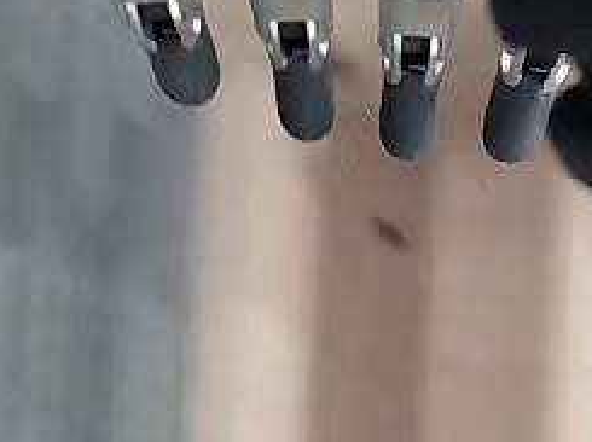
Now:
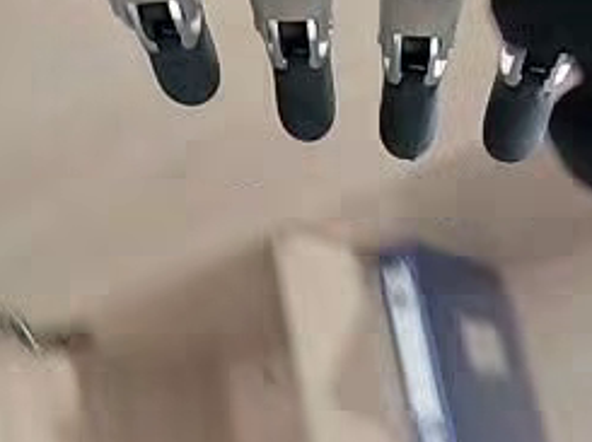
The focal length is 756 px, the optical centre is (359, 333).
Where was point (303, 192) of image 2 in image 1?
out of view
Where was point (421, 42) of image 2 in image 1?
on the gripper
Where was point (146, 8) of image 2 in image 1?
on the gripper
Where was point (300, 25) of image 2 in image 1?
on the gripper
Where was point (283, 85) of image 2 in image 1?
on the gripper
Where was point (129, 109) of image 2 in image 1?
out of view
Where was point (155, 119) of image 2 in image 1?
out of view
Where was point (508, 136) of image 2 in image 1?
on the gripper
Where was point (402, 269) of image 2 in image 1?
out of view
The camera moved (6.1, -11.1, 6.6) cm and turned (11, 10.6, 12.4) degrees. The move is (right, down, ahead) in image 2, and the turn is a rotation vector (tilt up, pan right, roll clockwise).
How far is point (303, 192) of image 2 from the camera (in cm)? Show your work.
Same point in image 1: out of view, so can't triangulate
Depth ≈ 54.8 cm
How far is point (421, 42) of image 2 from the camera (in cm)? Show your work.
Same point in image 1: it moves with the camera, so can't triangulate
Depth ≈ 16.8 cm
